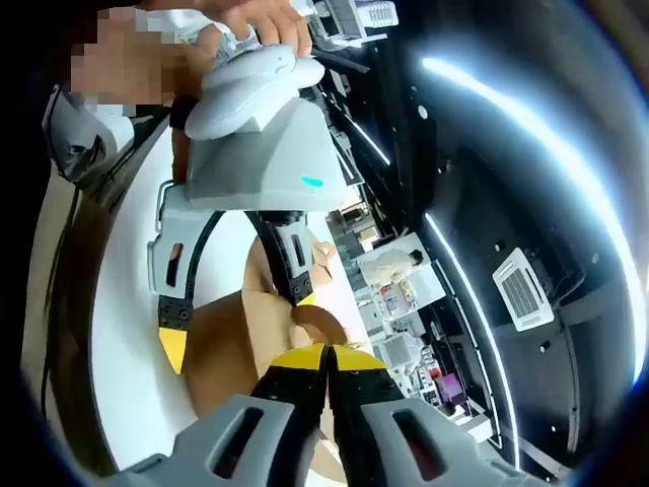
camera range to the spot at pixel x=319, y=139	8.0 centimetres.
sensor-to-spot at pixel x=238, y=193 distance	6.5 centimetres.
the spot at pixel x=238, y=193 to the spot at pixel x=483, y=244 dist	337.0 centimetres.
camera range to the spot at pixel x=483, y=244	252.8 centimetres.
